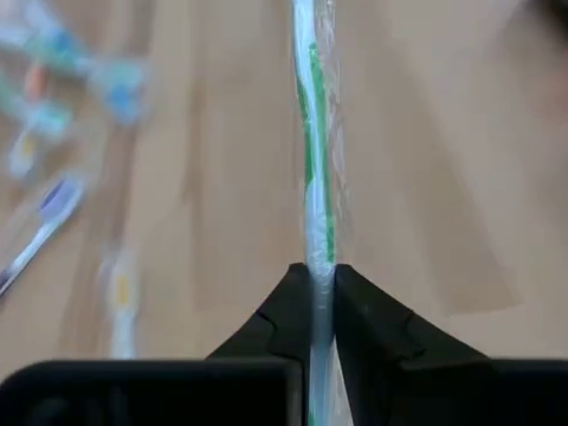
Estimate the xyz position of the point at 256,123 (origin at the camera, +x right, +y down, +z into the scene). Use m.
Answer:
(-0.022, -0.070, 0.300)

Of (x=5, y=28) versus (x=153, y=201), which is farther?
(x=5, y=28)

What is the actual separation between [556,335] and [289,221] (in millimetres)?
170

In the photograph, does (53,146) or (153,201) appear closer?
(153,201)

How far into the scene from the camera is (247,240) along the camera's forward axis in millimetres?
244

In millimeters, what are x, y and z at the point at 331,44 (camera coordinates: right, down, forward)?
(45, -160, 362)

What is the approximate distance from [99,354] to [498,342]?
221mm

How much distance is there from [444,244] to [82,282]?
226 mm

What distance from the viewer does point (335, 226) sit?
0.830 ft

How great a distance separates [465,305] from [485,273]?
0.090ft

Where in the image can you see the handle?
[314, 178]

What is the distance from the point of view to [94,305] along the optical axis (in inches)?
8.50

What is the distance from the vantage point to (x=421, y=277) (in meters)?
0.236

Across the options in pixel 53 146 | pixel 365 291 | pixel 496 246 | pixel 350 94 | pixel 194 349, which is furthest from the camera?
pixel 350 94

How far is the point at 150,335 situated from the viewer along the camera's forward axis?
209 millimetres

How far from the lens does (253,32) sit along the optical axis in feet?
1.204

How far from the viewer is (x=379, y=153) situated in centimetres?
28.9

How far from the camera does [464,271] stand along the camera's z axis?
23.9 cm
